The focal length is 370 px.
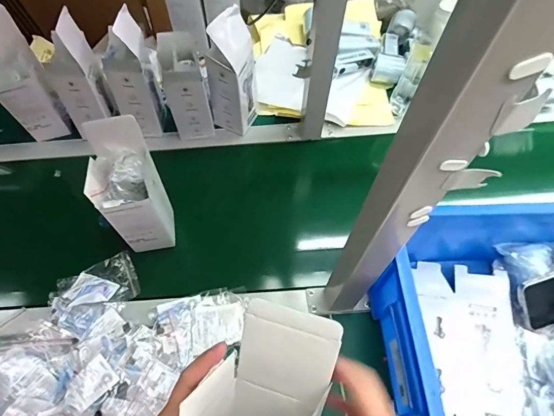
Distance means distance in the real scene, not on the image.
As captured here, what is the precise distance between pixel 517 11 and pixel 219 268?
649 millimetres

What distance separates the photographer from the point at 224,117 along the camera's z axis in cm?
71.7

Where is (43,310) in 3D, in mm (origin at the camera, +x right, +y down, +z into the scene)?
(-377, 164, 564)

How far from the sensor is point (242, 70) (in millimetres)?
622

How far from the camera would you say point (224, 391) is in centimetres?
28.8

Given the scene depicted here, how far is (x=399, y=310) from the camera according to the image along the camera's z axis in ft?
1.472

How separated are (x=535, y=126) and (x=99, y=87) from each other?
890mm

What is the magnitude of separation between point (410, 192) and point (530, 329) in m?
0.395

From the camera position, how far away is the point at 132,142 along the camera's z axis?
0.475 m

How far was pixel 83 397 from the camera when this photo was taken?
475 millimetres

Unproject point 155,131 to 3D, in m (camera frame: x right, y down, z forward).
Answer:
(-0.249, -0.155, 0.732)

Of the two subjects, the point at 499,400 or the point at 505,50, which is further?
the point at 499,400

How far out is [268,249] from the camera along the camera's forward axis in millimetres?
819

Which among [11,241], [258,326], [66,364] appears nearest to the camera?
[258,326]

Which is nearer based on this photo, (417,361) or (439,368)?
(417,361)

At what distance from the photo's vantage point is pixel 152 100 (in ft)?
2.222

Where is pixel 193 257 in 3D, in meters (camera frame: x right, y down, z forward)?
(-0.163, 0.095, 0.700)

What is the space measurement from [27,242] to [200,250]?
0.365 m

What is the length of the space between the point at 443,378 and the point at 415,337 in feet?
0.530

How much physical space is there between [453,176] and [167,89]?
0.485 metres

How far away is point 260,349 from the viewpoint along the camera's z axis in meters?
0.283

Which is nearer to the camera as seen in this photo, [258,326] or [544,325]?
[258,326]

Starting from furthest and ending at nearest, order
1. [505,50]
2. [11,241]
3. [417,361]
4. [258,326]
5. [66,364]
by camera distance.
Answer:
[11,241] > [66,364] > [417,361] > [258,326] > [505,50]
